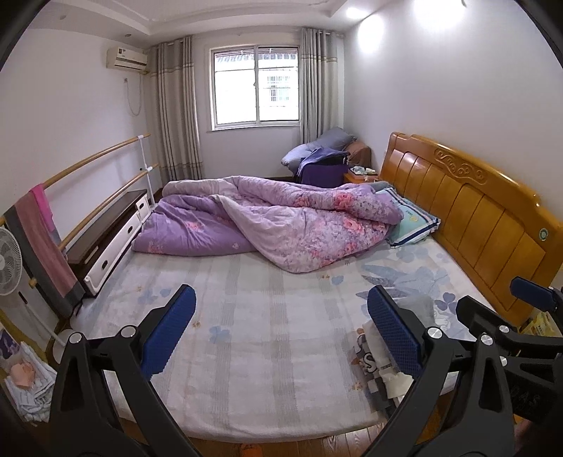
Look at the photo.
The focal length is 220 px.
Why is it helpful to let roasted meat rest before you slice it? Resting helps the meat keep more of its juices when it is cut.
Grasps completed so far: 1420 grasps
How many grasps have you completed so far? 1420 grasps
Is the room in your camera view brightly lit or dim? The room is brightly lit, with some glare near the ceiling.
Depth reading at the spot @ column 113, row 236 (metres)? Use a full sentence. As far as I can tell, the spot @ column 113, row 236 is 1.27 metres from the camera.
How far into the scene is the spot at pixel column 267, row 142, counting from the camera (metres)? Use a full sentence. The distance from the camera to the spot at pixel column 267, row 142 is 2.58 metres.
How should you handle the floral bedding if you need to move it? Grip a thick fold gently and lift it slowly so the fabric doesn't snag or tear.
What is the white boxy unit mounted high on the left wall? An air conditioner
